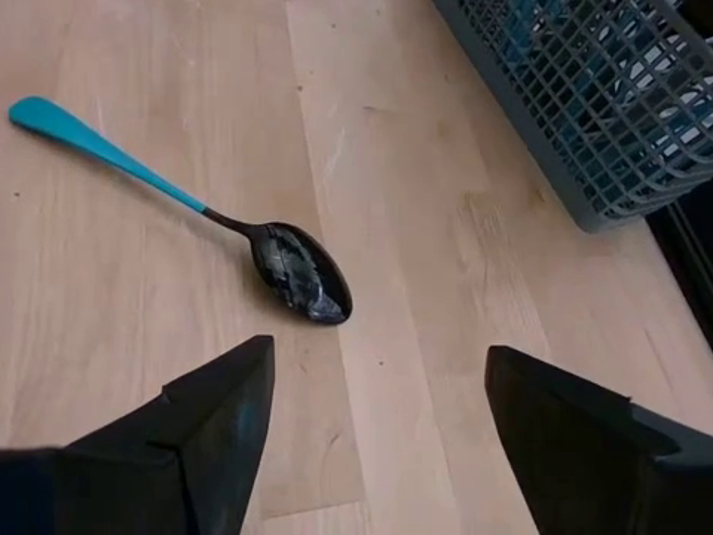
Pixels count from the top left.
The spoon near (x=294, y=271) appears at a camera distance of 23.9 cm.
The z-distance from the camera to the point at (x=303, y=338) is 24.0 cm.
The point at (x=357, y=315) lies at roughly 25.8 cm from the camera.
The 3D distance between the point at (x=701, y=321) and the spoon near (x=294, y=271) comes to 32.4 cm.
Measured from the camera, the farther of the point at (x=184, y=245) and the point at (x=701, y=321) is the point at (x=701, y=321).
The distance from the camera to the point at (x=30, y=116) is 23.0 cm.
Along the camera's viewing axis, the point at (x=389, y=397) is 24.3 cm out.
